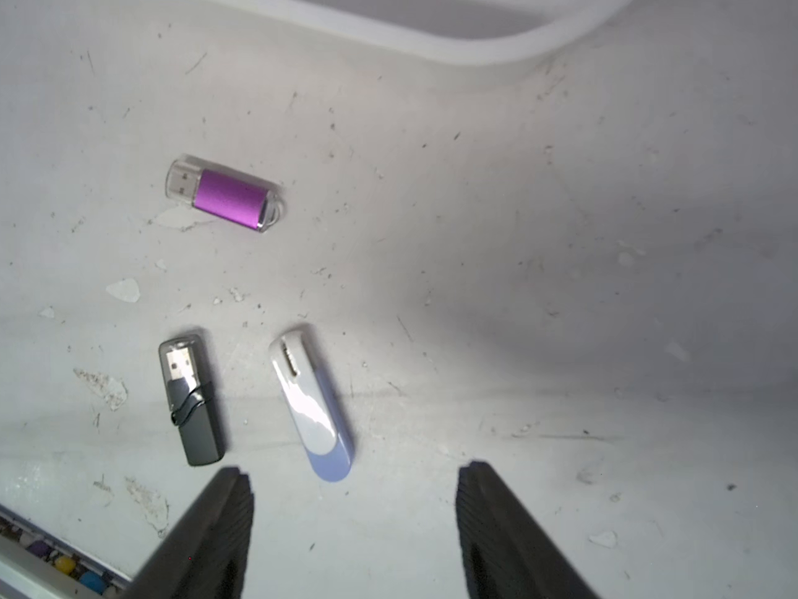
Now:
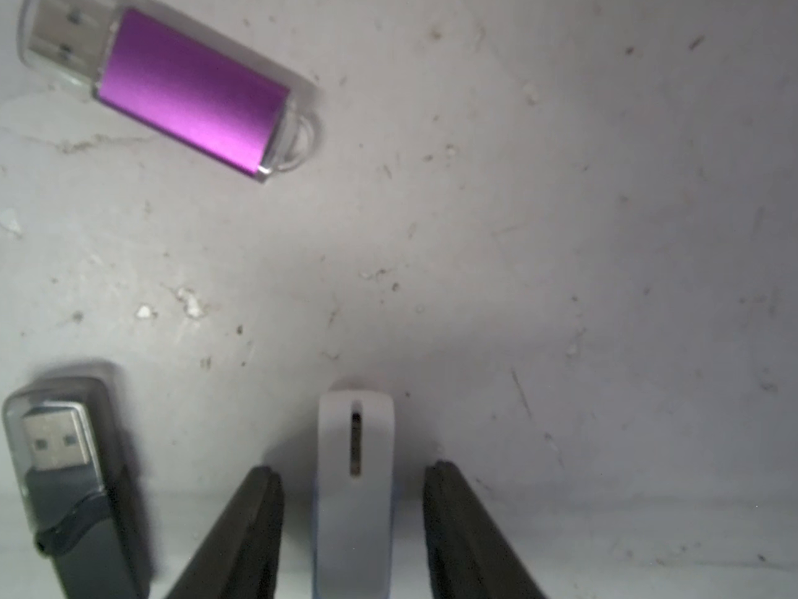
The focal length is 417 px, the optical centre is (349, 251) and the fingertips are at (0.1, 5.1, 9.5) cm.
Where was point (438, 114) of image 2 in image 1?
[338, 189]
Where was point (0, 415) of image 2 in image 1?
[157, 354]
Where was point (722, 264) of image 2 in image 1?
[502, 244]
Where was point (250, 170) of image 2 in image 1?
[254, 226]
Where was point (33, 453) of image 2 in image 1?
[170, 371]
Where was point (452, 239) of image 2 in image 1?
[353, 248]
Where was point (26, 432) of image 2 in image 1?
[168, 360]
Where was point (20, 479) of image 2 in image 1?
[165, 388]
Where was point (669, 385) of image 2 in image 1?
[490, 318]
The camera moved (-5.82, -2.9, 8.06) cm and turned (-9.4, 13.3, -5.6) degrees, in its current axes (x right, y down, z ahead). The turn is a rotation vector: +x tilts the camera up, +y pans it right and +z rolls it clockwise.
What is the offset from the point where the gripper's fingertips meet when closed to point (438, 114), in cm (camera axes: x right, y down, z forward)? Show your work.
Match in image 1: (338, 189)
Lens distortion: small
Corrected for the turn = (338, 189) rotated by (9.4, -13.3, 5.6) degrees = (246, 107)
Disparity in x = 246 - 438 = -192 px
Pixels from centre = 246 - 349 = -103 px
Depth = (focal length * move right - pixels from centre * move ahead) / disparity = (417 * (-5.82) - (-103) * 8.06) / (-192) = (-2426.94 - (-830.18)) / (-192) = -1596.76 / (-192) = 8.3 cm
Right of the camera = (x - centre x) * depth / focal length = (438 - 349) * 8.3 / 417 = 1.8 cm
Down from the camera = (y - centre y) * depth / focal length = (114 - 251) * 8.3 / 417 = -2.7 cm
Offset = (right, down, depth) - fingertips = (1.8, -2.7, 8.3) - (0.1, 5.1, 9.5) = (1.7, -7.8, -1.2) cm
If I closed now, would that point be between the fingertips? no
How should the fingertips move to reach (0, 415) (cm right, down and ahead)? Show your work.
Match in image 1: (157, 354)
Lens distortion: small
Corrected for the turn = (157, 354) rotated by (9.4, -13.3, 5.6) degrees = (23, 267)
Disparity in y = 267 - 415 = -148 px
Pixels from centre = 267 - 251 = 16 px
Depth = (focal length * move down - pixels from centre * move ahead) / disparity = (417 * (-2.9) - 16 * 8.06) / (-148) = (-1209.3 - 128.96) / (-148) = -1338.26 / (-148) = 9.0 cm
Right of the camera ≈ -7.6 cm
Down from the camera ≈ 3.3 cm
Offset = (right, down, depth) - fingertips = (-7.6, 3.3, 9.0) - (0.1, 5.1, 9.5) = (-7.7, -1.8, -0.5) cm
If I closed now, would that point be between the fingertips? no
